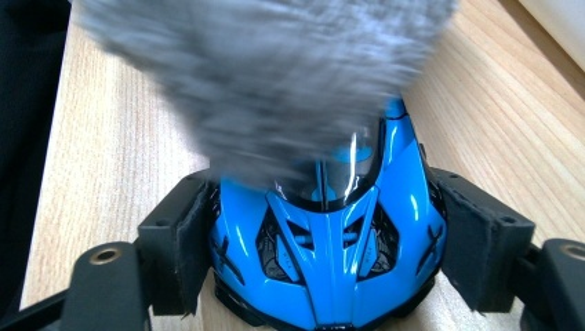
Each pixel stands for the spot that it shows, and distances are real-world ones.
How far apart, point to point, are point x=337, y=135 and point x=188, y=276? -> 2 inches
How far apart, point to point, are the glossy blue toy car seen at x=327, y=255 and point x=260, y=184? -> 1 inch
How far apart, point to point, are point x=284, y=128 and point x=86, y=82? -> 5 inches
So how much further back is point x=135, y=181 than the glossy blue toy car seen at x=327, y=255, then? -> 2 inches
Where along the depth axis is point x=337, y=135, counting from the camera? -> 3 inches
Can you tell how far point x=260, y=184 is from the camera? -> 3 inches
How far away does point x=188, y=276 sit from the point where this was shot? -> 3 inches
